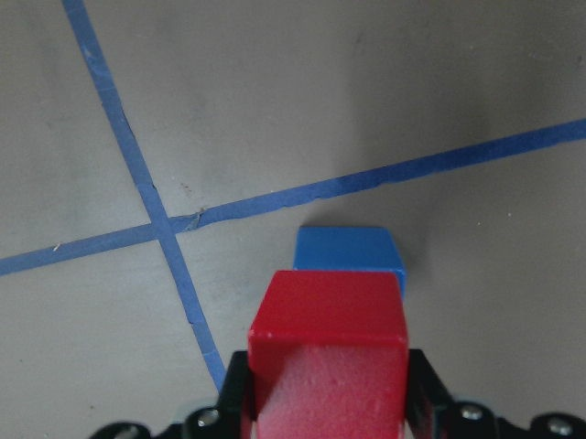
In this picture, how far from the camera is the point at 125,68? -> 8.1 in
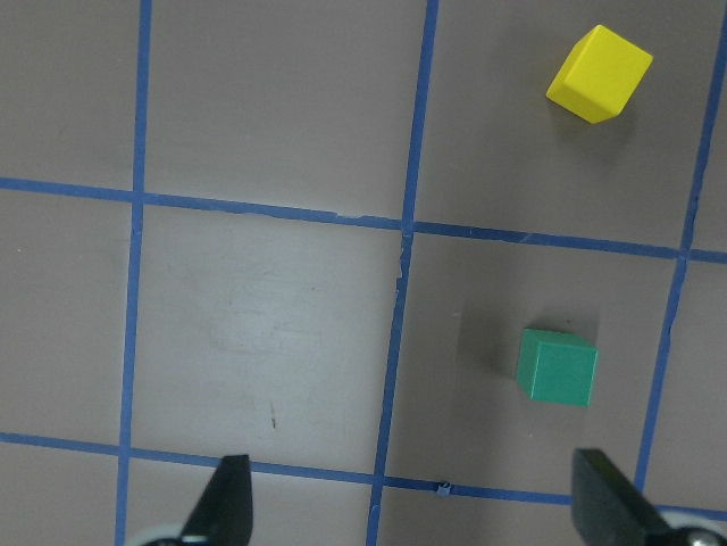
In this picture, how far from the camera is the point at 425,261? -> 18.2 in
